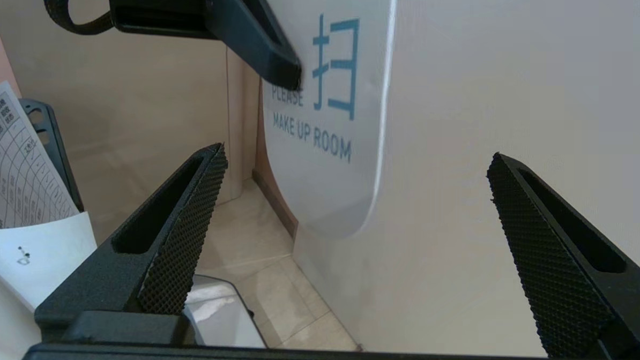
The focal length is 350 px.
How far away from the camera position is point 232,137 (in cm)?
93.5

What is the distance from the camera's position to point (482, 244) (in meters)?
0.429

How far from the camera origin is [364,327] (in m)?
0.814

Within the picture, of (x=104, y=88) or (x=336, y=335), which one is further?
(x=336, y=335)

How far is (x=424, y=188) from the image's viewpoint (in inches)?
18.75

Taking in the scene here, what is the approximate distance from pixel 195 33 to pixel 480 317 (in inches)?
19.94

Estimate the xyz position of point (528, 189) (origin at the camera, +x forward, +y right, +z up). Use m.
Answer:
(0.097, 0.060, -0.003)

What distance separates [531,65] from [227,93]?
67.8 centimetres

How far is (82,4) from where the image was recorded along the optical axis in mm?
544

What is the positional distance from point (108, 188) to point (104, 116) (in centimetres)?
20.2

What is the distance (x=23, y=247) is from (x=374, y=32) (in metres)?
0.177

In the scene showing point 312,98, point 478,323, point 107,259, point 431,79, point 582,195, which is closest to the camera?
point 107,259

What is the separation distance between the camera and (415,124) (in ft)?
1.458

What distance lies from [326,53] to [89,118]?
741 mm

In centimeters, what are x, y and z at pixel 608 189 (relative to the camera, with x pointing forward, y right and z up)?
(29.2, 25.0, -0.9)

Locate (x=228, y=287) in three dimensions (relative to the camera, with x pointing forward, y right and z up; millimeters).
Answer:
(667, -179, -209)

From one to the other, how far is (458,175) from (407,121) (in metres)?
0.097

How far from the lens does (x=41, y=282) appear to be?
0.168 meters

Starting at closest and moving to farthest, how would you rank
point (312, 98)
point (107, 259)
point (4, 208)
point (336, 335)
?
point (107, 259) → point (312, 98) → point (4, 208) → point (336, 335)

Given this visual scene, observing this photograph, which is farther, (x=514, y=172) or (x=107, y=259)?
(x=514, y=172)

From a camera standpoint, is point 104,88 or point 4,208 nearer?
point 4,208

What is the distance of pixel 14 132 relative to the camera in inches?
9.77

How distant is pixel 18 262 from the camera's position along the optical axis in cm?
15.8
